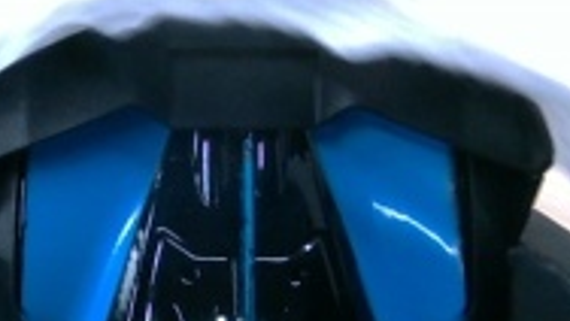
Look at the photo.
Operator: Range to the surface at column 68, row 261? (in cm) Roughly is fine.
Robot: About 7 centimetres.
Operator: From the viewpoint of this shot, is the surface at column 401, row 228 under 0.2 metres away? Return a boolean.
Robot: True
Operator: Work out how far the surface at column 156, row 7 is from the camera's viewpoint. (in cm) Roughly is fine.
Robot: About 7 centimetres.
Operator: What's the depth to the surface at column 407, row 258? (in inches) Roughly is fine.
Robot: About 3 inches.
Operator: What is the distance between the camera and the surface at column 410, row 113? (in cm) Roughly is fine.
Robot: About 7 centimetres.
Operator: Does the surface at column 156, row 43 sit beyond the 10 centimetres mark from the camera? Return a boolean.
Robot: False
